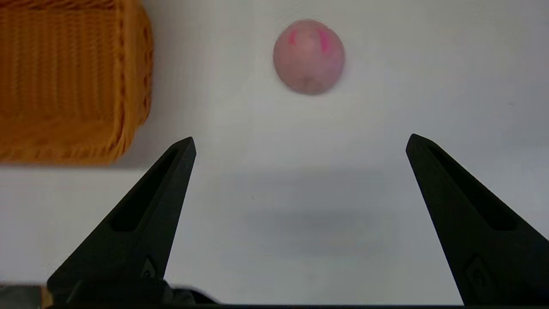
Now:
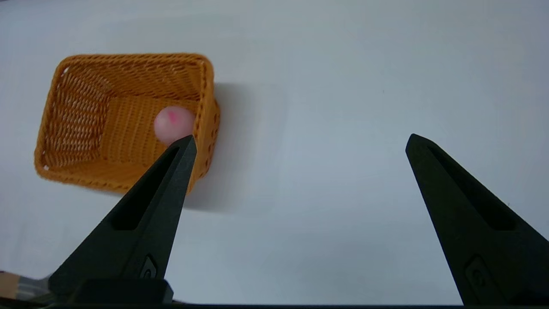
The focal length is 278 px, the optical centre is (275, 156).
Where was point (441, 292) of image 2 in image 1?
hidden
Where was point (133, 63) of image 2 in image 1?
out of view
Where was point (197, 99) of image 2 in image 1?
[110, 8]
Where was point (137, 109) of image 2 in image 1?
[7, 29]
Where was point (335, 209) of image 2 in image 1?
[327, 140]
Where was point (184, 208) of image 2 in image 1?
[123, 168]
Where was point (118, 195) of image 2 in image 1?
[15, 164]
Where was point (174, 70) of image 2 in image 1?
out of view
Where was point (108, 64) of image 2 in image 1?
out of view
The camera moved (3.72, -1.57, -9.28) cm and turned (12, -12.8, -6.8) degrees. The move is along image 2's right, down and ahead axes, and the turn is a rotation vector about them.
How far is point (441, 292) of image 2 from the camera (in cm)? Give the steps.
Same point in image 1: hidden, so can't triangulate
Depth: about 30.9 cm
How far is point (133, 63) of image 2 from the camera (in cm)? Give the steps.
Same point in image 1: out of view, so can't triangulate
Depth: about 40.3 cm
